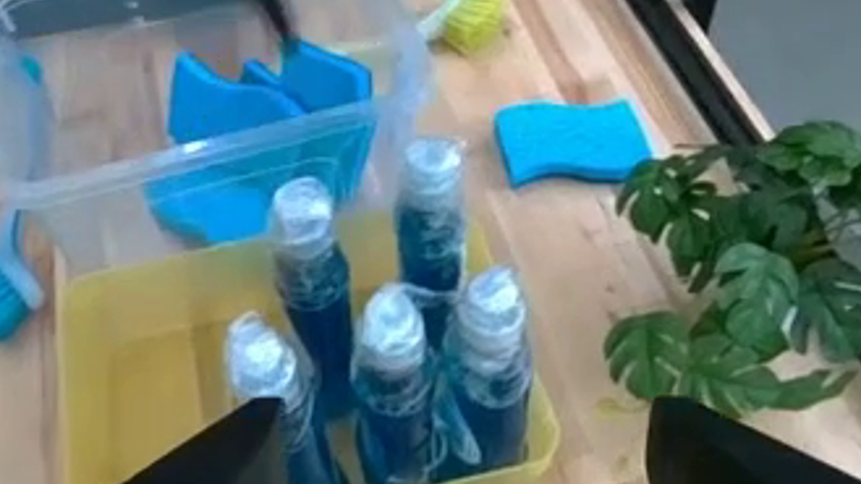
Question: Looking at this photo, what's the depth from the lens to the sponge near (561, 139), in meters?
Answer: roughly 0.622 meters

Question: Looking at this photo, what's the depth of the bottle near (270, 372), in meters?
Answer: roughly 0.356 meters

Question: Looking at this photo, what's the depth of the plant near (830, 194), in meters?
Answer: roughly 0.463 meters

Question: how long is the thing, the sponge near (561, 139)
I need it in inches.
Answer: roughly 4.1 inches

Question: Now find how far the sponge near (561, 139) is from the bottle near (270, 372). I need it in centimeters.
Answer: roughly 34.7 centimeters

